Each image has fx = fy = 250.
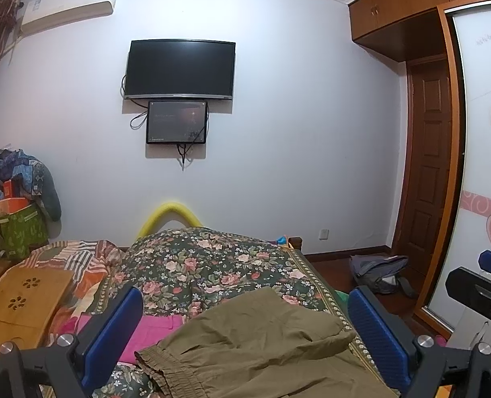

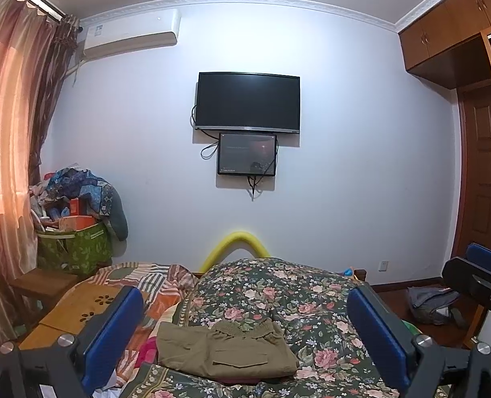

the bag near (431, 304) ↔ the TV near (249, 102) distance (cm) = 192.9
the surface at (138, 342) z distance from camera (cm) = 63.9
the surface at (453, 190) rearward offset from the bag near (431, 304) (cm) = 60.4
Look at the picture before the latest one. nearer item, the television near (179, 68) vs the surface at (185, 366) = surface at (185, 366)
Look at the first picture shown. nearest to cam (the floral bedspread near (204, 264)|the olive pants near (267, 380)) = olive pants
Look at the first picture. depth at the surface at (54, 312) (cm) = 53.4
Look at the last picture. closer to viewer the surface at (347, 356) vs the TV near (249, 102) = surface at (347, 356)
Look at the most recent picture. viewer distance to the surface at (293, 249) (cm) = 181.9
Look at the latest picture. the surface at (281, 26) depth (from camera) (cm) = 165.3
